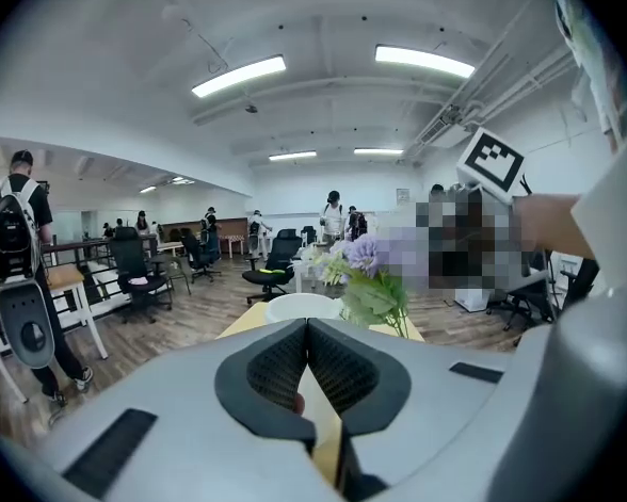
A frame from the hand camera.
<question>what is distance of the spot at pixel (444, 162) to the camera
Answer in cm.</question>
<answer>Maybe 364.0 cm.</answer>
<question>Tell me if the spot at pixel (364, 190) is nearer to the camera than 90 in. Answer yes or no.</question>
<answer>No</answer>
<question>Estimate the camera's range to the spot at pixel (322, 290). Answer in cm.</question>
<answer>Estimated at 290.9 cm.</answer>
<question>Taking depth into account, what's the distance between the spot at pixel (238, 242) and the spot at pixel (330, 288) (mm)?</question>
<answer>It's about 4914 mm.</answer>
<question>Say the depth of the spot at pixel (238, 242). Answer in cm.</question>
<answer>Somewhere near 634.9 cm.</answer>
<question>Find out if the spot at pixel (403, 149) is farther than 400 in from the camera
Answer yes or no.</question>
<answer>No</answer>
